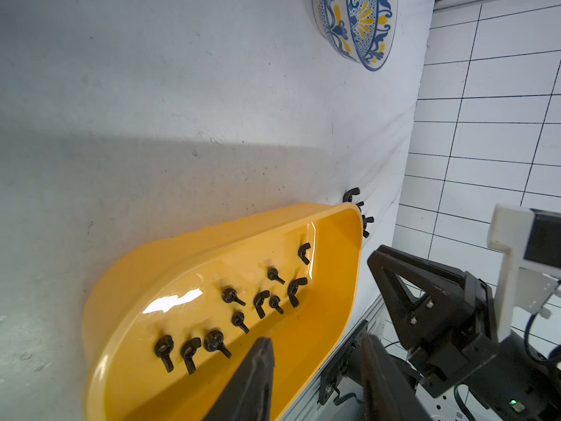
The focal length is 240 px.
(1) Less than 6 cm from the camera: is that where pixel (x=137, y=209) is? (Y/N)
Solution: N.
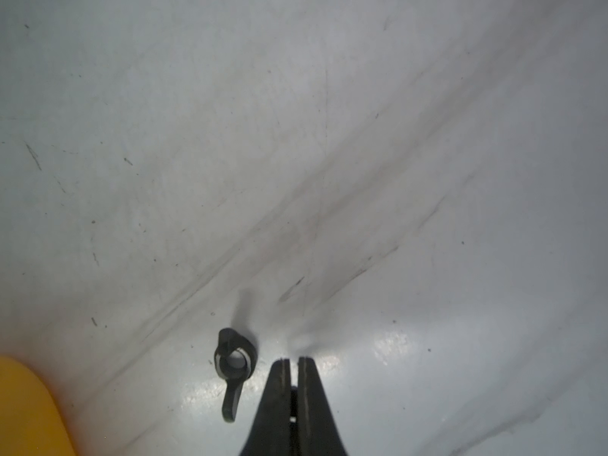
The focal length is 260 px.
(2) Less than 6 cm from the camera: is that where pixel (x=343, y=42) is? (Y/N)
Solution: N.
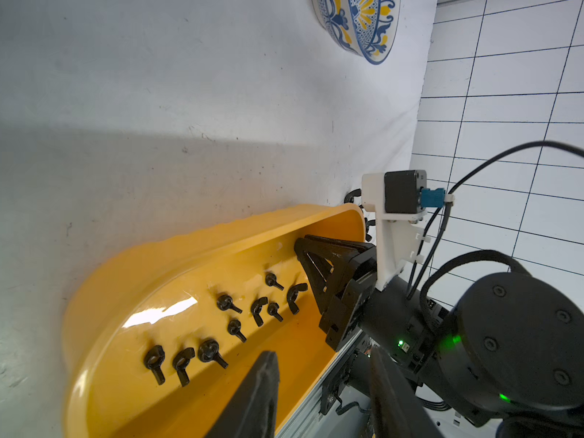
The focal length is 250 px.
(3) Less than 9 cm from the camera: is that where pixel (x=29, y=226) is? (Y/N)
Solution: N.
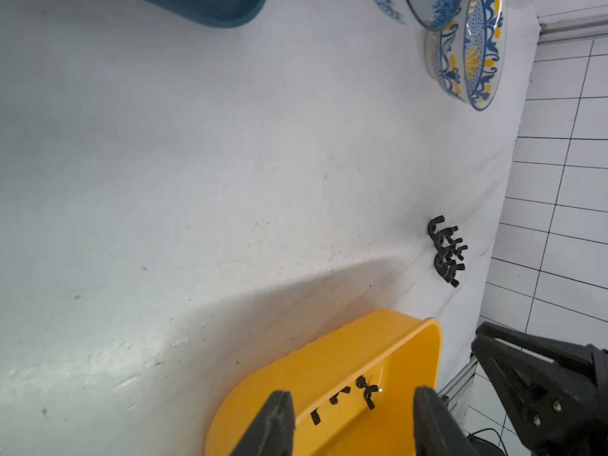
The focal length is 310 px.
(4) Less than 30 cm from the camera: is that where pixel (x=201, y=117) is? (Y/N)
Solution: Y.
